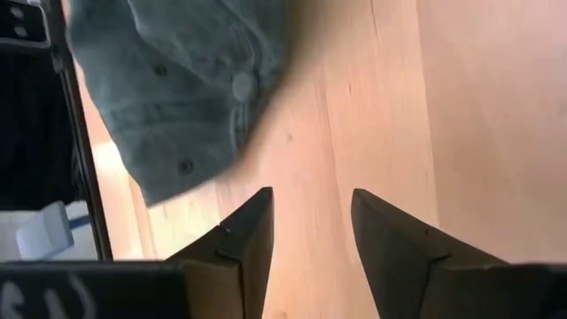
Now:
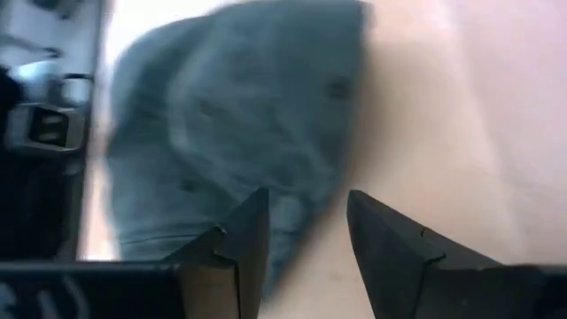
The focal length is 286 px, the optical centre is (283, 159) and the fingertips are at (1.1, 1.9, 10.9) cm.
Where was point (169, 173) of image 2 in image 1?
[138, 58]
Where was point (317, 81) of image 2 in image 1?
out of view
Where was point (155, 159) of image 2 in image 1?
[121, 45]
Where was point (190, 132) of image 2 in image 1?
[144, 18]
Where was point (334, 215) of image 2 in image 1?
[284, 87]
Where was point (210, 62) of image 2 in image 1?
out of view
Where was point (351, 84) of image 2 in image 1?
out of view
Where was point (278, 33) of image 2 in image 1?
out of view
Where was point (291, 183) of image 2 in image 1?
[242, 59]
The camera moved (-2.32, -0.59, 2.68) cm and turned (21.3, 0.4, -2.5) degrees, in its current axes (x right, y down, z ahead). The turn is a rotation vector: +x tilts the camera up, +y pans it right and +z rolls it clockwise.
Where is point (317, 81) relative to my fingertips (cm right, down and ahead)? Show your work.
Match in image 1: out of view, so can't triangulate
Depth by eye: about 13.4 cm
Right of the camera = (x - centre x) * depth / focal length = (317 - 283) * 13.4 / 286 = 1.6 cm
Down from the camera = (y - centre y) * depth / focal length = (81 - 159) * 13.4 / 286 = -3.7 cm
Offset = (right, down, depth) - fingertips = (1.6, -3.7, 13.4) - (1.1, 1.9, 10.9) = (0.5, -5.6, 2.5) cm
Between the fingers? no
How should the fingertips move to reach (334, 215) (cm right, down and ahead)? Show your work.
Match in image 1: (284, 87)
Lens distortion: small
Corrected for the turn = (284, 87) rotated by (-21.3, -0.4, 2.5) degrees = (283, 195)
Disparity in x = 283 - 334 = -51 px
Pixels from centre = 283 - 283 = 0 px
Depth = (focal length * move right - pixels from centre * move ahead) / disparity = (286 * (-2.32) - 0 * 2.68) / (-51) = (-663.52 - 0) / (-51) = -663.52 / (-51) = 13.0 cm
Right of the camera = (x - centre x) * depth / focal length = (334 - 283) * 13.0 / 286 = 2.3 cm
Down from the camera = (y - centre y) * depth / focal length = (215 - 159) * 13.0 / 286 = 2.5 cm
Offset = (right, down, depth) - fingertips = (2.3, 2.5, 13.0) - (1.1, 1.9, 10.9) = (1.2, 0.6, 2.1) cm
Between the fingers? no
